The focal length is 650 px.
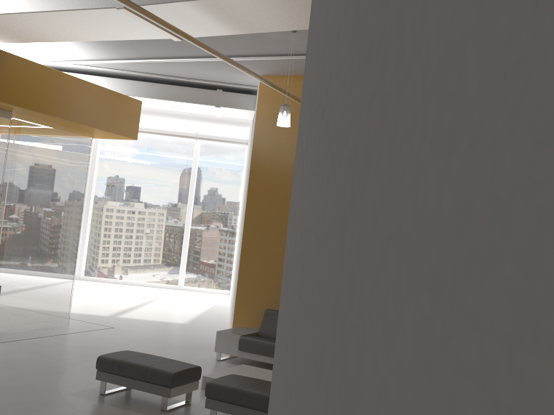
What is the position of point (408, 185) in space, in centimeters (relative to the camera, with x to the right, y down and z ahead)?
(17, -3, 84)

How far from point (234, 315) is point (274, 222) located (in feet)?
5.40

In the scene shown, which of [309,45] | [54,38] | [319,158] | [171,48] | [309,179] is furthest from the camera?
[171,48]

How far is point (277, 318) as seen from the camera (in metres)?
9.76

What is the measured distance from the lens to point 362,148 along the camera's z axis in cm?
118

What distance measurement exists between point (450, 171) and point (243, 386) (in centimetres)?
596

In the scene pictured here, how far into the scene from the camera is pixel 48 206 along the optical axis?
10290 mm

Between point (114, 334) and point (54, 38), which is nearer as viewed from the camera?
point (54, 38)

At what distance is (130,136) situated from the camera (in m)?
11.2

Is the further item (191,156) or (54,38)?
(191,156)

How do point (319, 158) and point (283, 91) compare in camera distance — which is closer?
point (319, 158)

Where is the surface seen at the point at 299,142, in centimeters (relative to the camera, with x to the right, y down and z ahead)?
(9, -25, 242)

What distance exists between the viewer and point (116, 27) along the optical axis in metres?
7.12

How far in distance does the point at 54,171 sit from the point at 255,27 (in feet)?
16.9

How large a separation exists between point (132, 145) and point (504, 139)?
60.8 feet

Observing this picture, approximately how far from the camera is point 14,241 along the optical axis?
974 centimetres

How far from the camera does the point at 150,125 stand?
58.5 feet

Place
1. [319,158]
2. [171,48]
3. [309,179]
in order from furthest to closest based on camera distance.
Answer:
[171,48], [309,179], [319,158]

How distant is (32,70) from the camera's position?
9129 mm

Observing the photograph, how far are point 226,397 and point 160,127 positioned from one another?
502 inches

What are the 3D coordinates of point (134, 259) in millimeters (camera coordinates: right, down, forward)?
(-4047, 1482, 18393)

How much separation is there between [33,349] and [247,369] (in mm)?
2964

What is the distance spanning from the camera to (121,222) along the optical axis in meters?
18.4
